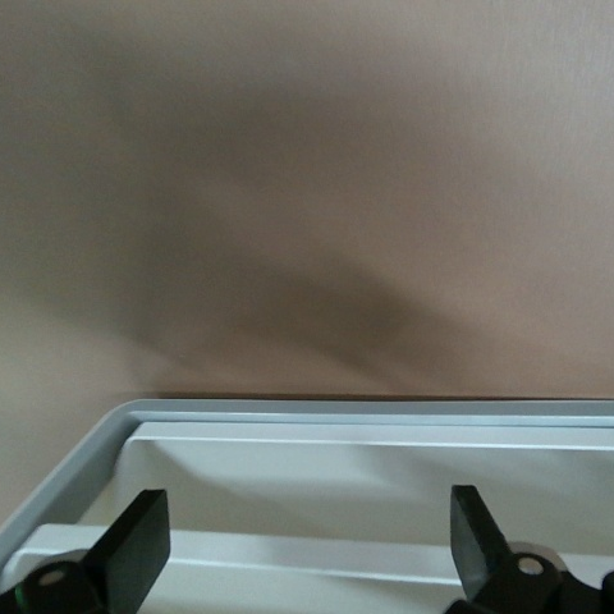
Input: Do you know how far the fingertips are from the drawer @ 416,459?
A: 11.9 cm
B: 6.7 cm
Output: B
